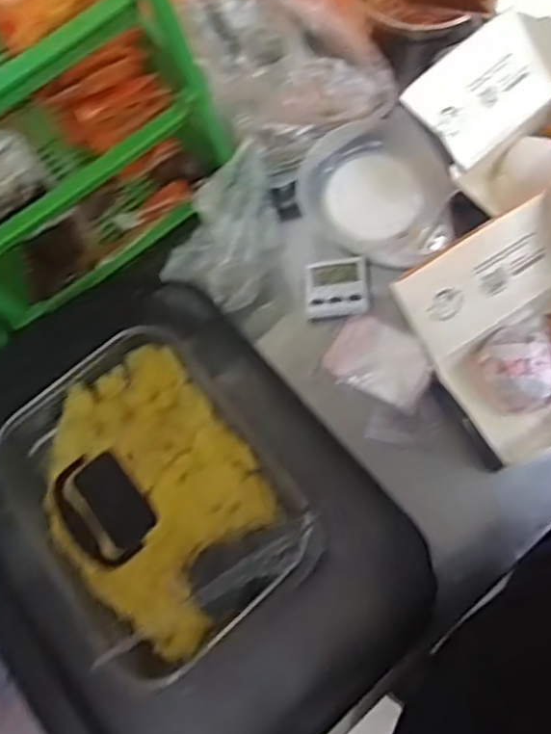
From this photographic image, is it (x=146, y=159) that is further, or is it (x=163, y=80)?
(x=146, y=159)

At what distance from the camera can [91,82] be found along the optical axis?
623 millimetres

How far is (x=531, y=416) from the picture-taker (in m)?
0.672

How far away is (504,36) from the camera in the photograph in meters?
0.674

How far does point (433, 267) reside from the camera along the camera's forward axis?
60.7 centimetres

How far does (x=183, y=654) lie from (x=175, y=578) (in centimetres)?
6.3

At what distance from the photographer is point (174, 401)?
0.704 meters

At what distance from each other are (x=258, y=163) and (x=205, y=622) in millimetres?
455

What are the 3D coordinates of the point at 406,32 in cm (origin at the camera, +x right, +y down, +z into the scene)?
(16.3, -42.1, 78.2)

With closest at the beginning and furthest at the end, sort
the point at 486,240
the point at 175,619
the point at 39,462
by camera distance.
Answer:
1. the point at 486,240
2. the point at 175,619
3. the point at 39,462

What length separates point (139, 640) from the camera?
0.666 metres

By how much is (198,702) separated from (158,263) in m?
0.441

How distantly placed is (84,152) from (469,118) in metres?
0.402

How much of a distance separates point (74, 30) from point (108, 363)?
0.343m

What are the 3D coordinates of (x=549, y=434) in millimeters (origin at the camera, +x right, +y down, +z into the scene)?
(277, 67, 667)

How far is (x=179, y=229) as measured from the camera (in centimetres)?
77.4

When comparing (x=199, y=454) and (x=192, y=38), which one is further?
(x=192, y=38)

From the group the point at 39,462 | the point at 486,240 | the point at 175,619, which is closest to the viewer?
the point at 486,240

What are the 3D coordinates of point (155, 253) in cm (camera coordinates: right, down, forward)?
(-13.2, -13.2, 77.3)

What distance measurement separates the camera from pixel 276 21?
0.782m

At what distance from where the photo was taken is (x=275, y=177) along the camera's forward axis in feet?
2.439

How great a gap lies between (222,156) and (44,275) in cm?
24.7
